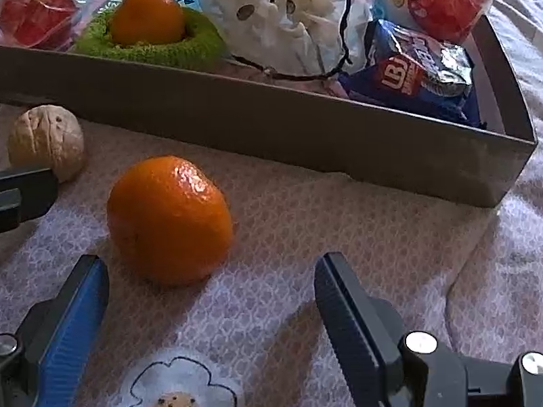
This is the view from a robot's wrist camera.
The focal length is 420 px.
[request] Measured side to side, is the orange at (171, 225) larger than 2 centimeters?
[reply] yes
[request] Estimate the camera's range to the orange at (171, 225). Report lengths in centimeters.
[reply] about 11.5 centimeters
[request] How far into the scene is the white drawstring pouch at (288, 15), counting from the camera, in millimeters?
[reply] about 192 millimeters
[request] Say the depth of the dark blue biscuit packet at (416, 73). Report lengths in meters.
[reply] about 0.158 meters
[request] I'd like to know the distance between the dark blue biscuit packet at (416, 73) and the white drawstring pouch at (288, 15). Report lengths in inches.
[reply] about 2.7 inches
